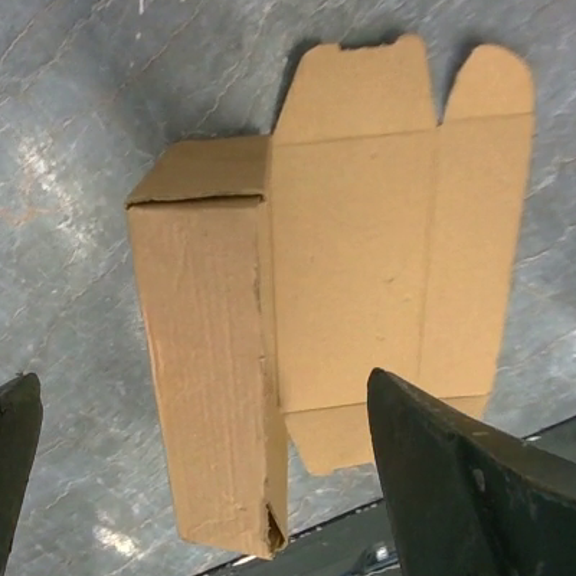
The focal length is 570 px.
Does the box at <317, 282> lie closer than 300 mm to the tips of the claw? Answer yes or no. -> yes
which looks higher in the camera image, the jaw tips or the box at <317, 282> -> the box at <317, 282>
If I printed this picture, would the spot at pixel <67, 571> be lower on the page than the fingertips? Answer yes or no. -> yes
